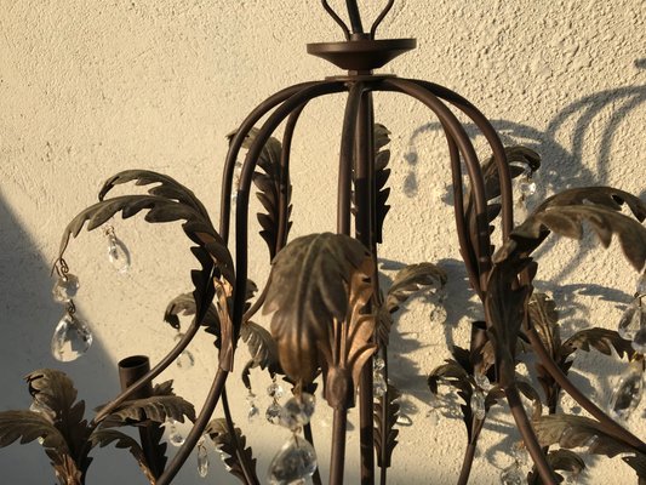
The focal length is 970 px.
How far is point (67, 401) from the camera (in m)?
0.885
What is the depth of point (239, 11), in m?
1.069
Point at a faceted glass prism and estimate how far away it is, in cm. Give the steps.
Location: (70, 338)
Opposite edges: (62, 361), (78, 319)
Size in pixels = sqrt((78 - 62)**2 + (361 - 319)**2) = 45 px
Physical size ~ 4.0 cm
Depth = focal length * physical size / size in pixels = 970 * 4.0 / 45 = 86.2 cm
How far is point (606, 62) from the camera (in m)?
0.977
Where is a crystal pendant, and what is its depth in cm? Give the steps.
Location: (627, 393)
Opposite edges: (616, 418), (640, 361)
Size in pixels = sqrt((640 - 616)**2 + (418 - 361)**2) = 62 px
Physical size ~ 5.1 cm
Depth = focal length * physical size / size in pixels = 970 * 5.1 / 62 = 79.8 cm
